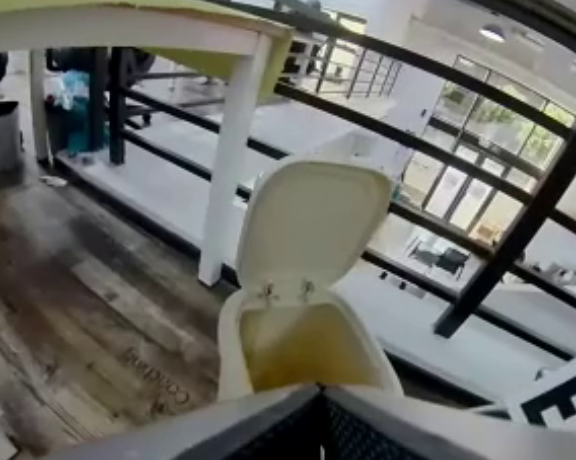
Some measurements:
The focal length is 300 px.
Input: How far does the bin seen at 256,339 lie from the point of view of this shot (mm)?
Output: Approx. 524 millimetres
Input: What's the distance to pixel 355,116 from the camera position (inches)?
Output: Approx. 28.3 inches
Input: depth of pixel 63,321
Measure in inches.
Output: Approx. 27.9 inches
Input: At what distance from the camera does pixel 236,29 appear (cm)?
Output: Approx. 46.5 centimetres
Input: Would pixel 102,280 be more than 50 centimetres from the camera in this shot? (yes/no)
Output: Yes
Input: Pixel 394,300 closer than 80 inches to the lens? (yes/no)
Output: Yes
